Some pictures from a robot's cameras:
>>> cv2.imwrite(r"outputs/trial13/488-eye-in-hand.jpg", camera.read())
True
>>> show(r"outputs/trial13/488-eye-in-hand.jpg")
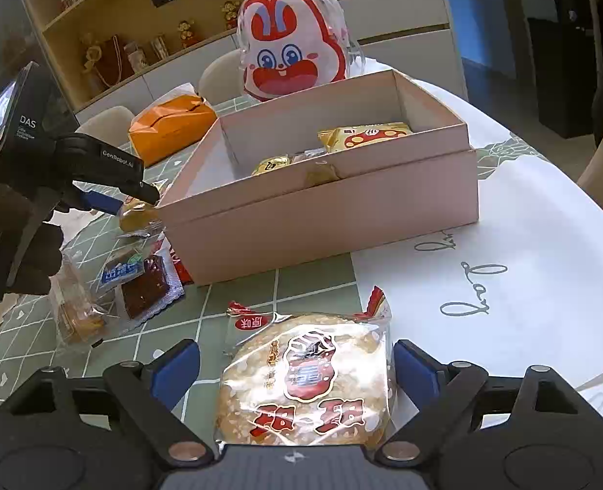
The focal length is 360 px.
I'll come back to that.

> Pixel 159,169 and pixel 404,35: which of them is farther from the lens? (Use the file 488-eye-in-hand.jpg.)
That would be pixel 404,35.
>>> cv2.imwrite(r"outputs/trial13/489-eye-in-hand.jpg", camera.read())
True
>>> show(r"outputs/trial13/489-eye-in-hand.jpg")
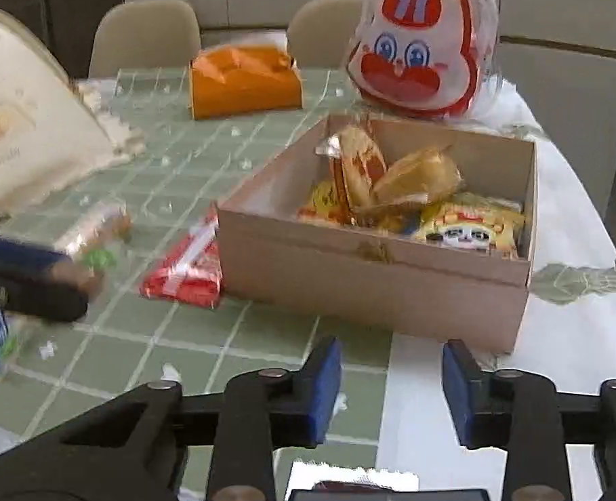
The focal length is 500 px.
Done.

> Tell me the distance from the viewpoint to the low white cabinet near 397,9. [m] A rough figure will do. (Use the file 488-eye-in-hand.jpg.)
It's roughly 1.15 m from the lens.
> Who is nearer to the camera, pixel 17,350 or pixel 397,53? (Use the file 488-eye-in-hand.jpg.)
Pixel 17,350 is closer to the camera.
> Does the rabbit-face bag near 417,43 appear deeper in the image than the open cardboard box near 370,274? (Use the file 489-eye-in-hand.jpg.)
Yep
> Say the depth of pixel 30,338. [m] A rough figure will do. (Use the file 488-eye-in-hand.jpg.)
Maybe 0.28 m.
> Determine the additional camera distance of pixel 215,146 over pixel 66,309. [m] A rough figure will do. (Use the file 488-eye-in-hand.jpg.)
Pixel 215,146 sits 0.10 m further back.
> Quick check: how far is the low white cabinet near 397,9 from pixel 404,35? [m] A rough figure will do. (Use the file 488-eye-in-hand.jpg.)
About 0.11 m.
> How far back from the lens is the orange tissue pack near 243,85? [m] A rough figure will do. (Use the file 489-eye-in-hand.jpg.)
Depth: 0.66 m.
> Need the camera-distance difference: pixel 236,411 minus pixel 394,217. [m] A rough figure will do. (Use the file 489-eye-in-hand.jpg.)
That's about -0.31 m.
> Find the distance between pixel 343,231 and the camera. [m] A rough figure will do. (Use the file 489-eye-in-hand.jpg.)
0.30 m.
